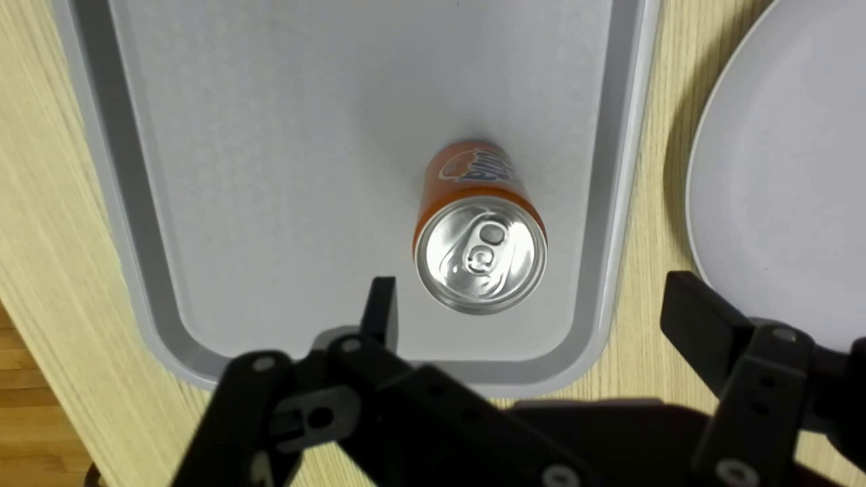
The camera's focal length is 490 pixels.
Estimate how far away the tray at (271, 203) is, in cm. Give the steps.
True size ≈ 30.5 cm
Edge pixels: (104, 199), (628, 199)
Size in the image = 628 - 104 = 524 px
Depth = focal length × true size / size in the image = 490 × 30.5 / 524 = 28.5 cm
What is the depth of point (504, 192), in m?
0.196
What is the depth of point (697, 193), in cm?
28.8
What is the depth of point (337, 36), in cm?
26.7
